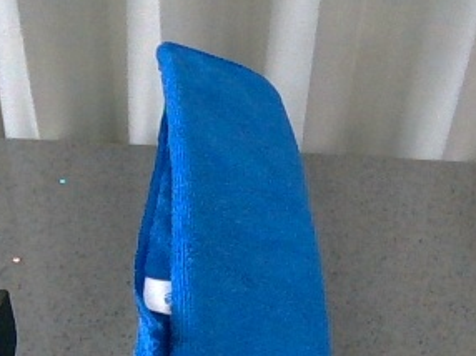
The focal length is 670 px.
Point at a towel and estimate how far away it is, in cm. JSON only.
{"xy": [233, 305], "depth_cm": 31.3}
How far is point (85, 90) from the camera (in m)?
0.723
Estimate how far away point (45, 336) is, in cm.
46.6
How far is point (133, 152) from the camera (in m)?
0.709
